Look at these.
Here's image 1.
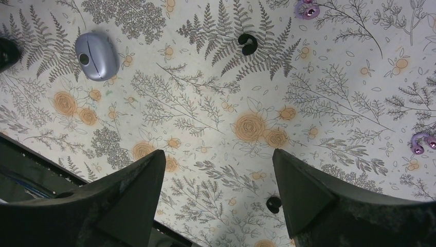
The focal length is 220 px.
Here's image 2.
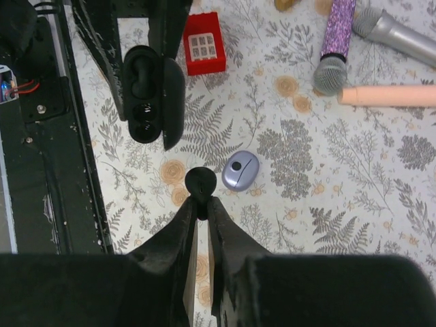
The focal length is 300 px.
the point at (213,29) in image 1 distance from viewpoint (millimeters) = 286
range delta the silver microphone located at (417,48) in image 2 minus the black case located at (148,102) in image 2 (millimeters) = 305
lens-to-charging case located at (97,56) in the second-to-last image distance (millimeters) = 289
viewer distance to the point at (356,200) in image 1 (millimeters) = 63
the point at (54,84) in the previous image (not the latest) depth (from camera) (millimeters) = 339
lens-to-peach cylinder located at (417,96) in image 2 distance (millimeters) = 471
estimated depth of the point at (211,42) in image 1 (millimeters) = 291
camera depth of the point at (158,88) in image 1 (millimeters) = 319
